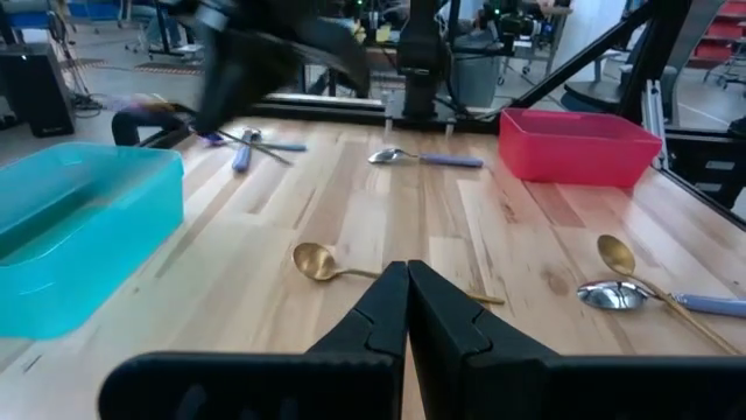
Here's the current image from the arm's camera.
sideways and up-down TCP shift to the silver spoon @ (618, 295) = 18.8cm right, 11.3cm down
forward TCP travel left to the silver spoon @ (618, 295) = 16.9cm
